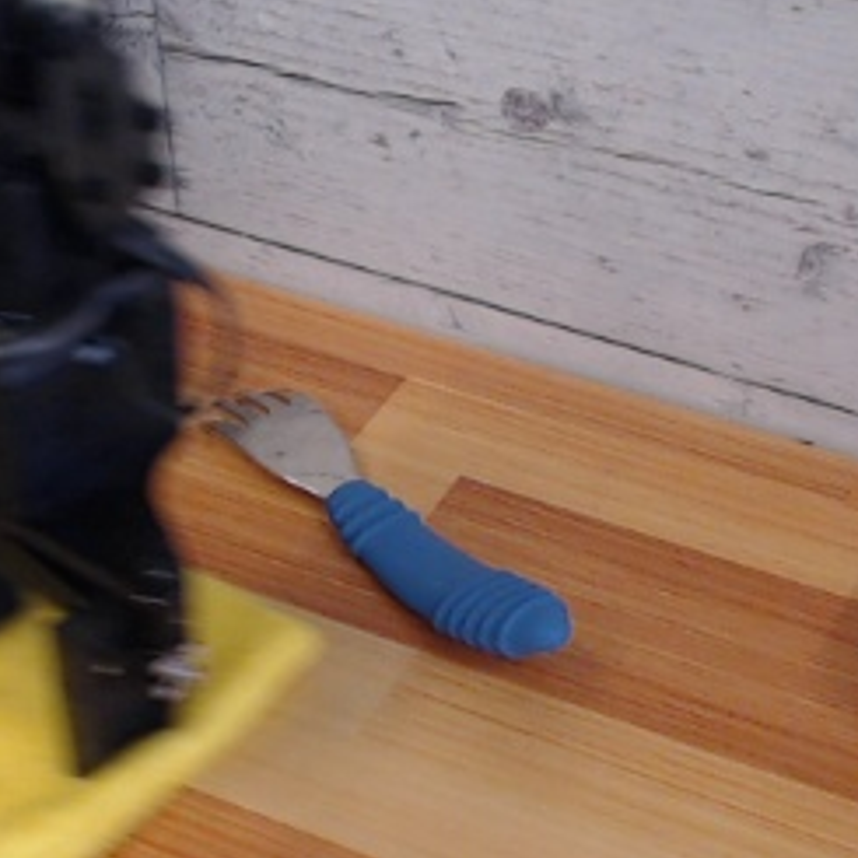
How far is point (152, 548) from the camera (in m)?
0.430
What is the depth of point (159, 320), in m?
0.433
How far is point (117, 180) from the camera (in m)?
0.402
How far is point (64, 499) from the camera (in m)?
0.439
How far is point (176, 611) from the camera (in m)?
0.446
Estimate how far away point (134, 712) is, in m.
0.471
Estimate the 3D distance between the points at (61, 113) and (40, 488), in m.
0.088
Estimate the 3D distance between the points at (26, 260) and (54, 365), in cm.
2.8
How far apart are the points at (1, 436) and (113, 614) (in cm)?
4.3
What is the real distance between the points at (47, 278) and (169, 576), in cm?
6.3
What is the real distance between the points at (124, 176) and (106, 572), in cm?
7.7
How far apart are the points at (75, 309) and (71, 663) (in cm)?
7.5
